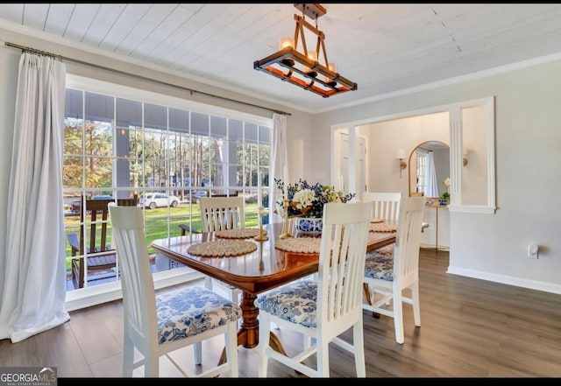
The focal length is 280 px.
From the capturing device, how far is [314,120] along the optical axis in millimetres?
4926

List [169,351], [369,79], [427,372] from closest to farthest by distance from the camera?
[427,372] → [169,351] → [369,79]

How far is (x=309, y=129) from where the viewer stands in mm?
4918

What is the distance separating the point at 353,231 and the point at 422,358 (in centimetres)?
66

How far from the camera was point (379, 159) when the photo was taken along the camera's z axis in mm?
5480

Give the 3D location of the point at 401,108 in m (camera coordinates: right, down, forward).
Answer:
(1.68, -1.17, 3.87)

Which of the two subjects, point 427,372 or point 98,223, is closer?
point 427,372

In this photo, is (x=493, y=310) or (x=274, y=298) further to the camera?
(x=493, y=310)

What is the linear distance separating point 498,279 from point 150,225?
397cm

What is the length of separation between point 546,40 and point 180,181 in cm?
386

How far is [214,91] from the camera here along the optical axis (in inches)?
138

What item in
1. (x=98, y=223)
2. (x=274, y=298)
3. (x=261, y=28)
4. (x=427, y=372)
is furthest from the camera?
(x=98, y=223)

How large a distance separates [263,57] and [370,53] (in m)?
1.04

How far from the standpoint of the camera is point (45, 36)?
2.28 m

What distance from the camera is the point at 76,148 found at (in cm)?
260

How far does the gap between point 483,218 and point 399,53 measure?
214 centimetres

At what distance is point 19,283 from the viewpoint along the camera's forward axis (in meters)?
2.13

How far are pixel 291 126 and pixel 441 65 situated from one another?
7.29 feet

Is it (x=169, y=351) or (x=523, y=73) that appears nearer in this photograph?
(x=169, y=351)

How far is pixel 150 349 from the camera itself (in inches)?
39.9

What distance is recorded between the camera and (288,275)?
1.29m

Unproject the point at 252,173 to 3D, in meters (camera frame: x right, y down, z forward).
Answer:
(-0.40, -0.28, 4.04)

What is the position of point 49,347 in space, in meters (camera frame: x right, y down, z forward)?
(-1.58, 1.06, 1.91)
